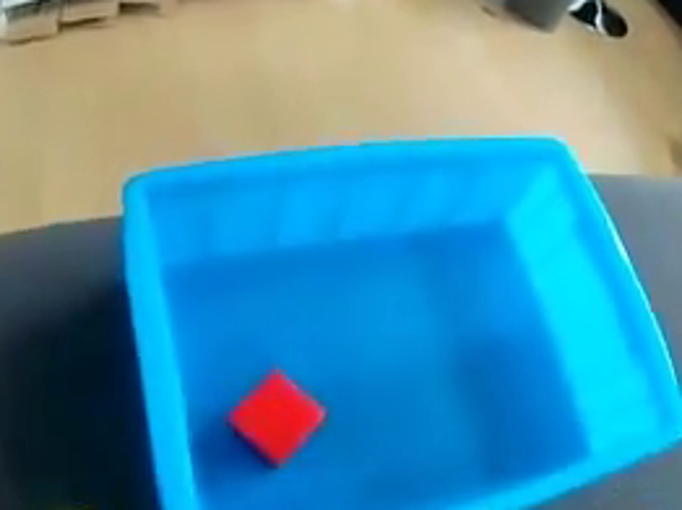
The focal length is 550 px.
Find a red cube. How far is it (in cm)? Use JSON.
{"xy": [277, 420], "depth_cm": 22.3}
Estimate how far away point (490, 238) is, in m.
0.310
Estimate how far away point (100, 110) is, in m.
1.202
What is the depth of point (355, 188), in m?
0.255
